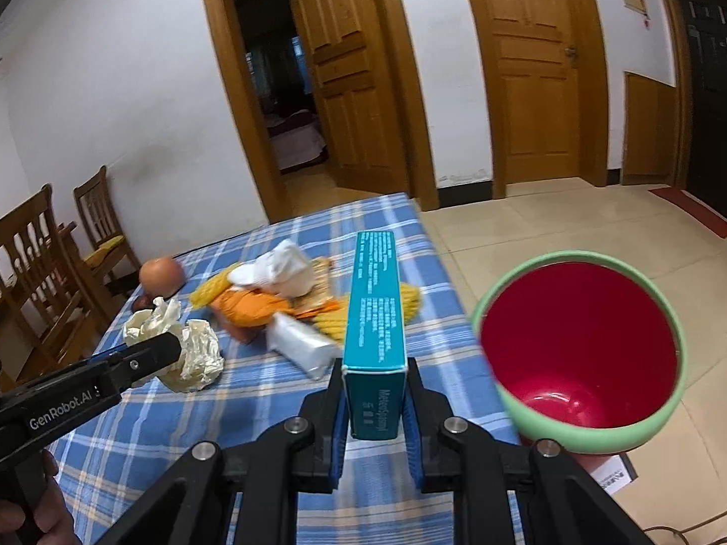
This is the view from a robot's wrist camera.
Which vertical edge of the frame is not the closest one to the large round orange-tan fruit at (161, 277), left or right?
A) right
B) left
A) right
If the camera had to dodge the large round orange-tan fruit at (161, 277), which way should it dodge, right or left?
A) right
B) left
A) right
